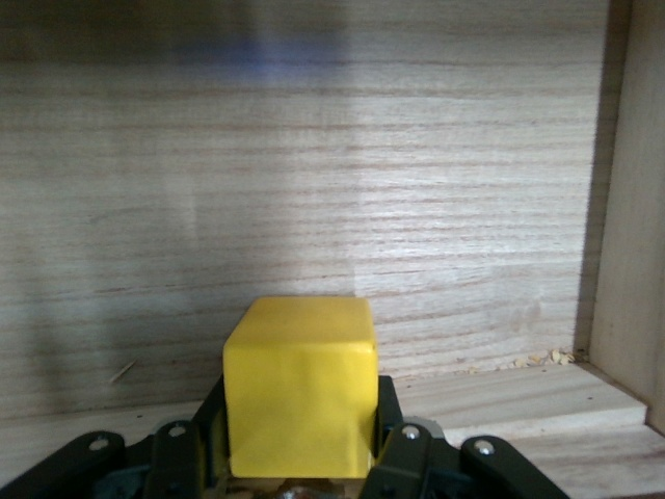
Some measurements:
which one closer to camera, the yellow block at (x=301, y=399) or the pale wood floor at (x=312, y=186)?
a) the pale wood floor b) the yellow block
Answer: b)
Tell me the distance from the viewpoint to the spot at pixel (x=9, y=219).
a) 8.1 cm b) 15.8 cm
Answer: b)
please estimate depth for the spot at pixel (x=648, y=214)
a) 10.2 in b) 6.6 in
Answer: b)
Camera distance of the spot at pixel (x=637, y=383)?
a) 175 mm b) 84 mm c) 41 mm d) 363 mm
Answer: a)
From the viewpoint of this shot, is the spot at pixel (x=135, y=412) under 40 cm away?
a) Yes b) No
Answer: a)
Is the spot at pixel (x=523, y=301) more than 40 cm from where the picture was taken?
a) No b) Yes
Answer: a)
